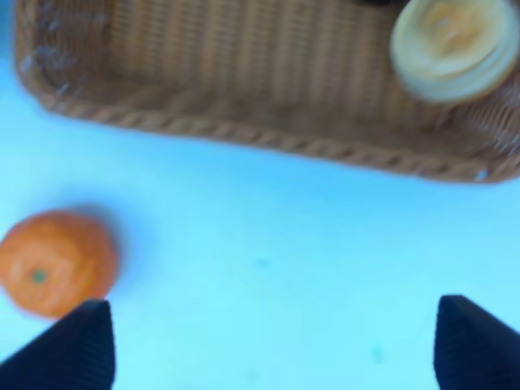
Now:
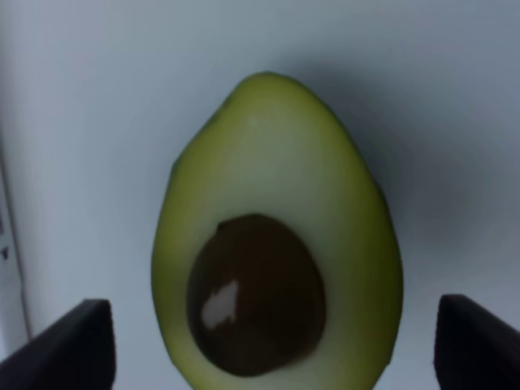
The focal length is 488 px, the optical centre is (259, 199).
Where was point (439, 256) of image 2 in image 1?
out of view
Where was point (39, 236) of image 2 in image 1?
out of view
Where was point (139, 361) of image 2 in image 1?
out of view
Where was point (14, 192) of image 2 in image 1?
out of view
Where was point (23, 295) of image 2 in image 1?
out of view
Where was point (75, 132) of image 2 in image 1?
out of view
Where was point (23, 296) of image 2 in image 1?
out of view
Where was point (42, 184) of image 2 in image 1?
out of view
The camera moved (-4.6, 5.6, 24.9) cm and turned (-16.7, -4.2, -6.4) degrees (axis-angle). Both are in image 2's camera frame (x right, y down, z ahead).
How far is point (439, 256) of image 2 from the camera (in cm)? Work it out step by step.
Same point in image 1: out of view, so can't triangulate
Depth ≈ 15.1 cm
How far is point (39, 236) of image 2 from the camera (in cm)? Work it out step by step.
Same point in image 1: out of view, so can't triangulate
Depth ≈ 16.6 cm
